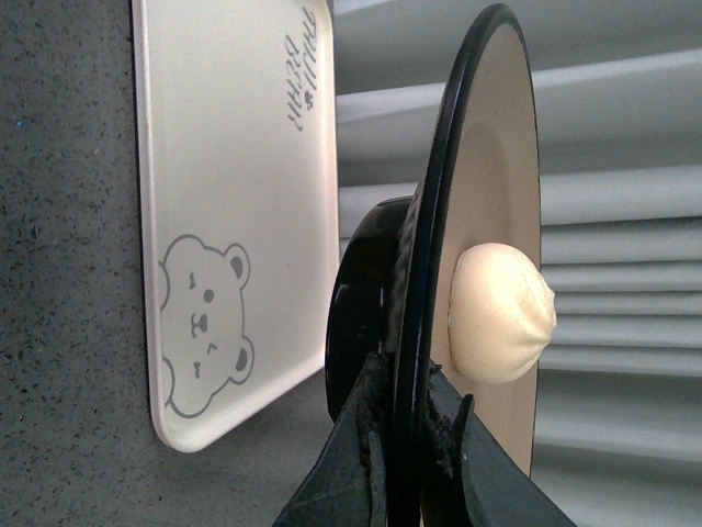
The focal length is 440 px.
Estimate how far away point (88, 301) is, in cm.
20.7
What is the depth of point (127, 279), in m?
0.230
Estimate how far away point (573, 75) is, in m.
0.439
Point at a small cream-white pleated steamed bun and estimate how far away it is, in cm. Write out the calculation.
Location: (500, 312)
Endpoints: (502, 245), (502, 382)
Size in the image = 382 - 245 = 137 px
True size ≈ 5.4 cm
Depth = focal length * true size / size in the image = 440 * 5.4 / 137 = 17.3 cm
